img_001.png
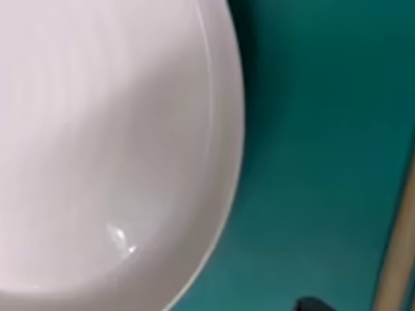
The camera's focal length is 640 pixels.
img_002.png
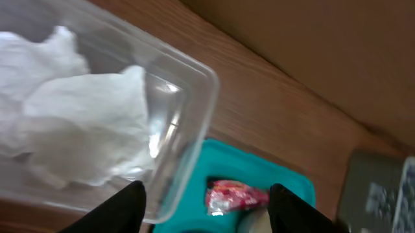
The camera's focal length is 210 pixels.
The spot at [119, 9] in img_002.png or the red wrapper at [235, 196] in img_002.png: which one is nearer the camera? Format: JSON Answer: {"result": "spot at [119, 9] in img_002.png"}
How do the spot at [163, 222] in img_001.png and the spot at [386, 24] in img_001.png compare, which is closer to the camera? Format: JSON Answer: {"result": "spot at [386, 24] in img_001.png"}
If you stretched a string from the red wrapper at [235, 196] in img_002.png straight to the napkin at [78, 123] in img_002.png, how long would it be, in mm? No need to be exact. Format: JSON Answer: {"result_mm": 268}
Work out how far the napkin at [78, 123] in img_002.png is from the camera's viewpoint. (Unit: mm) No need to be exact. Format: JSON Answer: {"result_mm": 268}
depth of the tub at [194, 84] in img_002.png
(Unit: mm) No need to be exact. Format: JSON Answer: {"result_mm": 292}
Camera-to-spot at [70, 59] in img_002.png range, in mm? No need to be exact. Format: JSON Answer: {"result_mm": 259}
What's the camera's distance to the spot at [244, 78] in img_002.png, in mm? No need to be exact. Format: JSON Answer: {"result_mm": 398}
